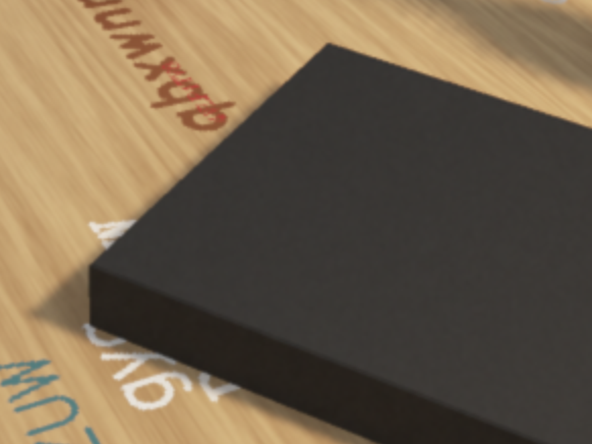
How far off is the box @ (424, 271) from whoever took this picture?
0.428 meters
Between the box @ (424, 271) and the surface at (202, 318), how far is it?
0.073 meters
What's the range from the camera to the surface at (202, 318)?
0.408 meters
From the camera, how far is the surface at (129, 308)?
0.420 meters
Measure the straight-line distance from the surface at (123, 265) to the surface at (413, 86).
0.157 meters
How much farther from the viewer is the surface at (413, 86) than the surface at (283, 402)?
0.111 meters
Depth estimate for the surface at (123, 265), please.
0.419 meters
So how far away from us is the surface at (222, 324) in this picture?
0.405 meters
